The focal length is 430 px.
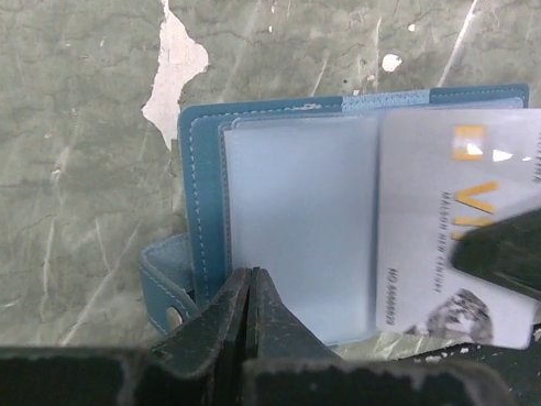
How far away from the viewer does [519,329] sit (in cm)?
14.8

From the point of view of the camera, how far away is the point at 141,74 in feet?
0.431

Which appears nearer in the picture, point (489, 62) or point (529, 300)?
point (529, 300)

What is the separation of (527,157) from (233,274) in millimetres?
98

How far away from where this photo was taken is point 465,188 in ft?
0.468

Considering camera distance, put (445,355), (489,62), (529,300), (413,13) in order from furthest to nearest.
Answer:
(445,355) → (489,62) → (413,13) → (529,300)

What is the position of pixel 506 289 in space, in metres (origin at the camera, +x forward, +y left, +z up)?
(0.145, -0.081, -0.030)

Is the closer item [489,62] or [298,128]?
[298,128]

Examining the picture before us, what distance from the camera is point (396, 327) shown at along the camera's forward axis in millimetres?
166

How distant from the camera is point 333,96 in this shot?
0.154m

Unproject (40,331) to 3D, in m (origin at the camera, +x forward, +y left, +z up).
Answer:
(0.136, 0.074, -0.042)

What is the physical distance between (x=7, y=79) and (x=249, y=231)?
0.083 m

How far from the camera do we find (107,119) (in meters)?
0.130

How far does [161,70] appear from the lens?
133 mm

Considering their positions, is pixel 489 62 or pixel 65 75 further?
pixel 489 62

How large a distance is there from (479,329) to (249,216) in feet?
0.308

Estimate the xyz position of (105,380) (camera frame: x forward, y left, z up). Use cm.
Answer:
(3.3, 1.3, -1.4)

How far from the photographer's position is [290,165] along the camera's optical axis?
14.8 centimetres

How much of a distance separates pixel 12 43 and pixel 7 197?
4.2 centimetres

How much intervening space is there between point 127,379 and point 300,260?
12.7cm

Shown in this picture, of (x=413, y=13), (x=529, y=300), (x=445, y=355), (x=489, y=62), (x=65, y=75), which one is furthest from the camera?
(x=445, y=355)

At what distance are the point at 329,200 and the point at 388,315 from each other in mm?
52

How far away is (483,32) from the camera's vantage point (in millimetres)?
179
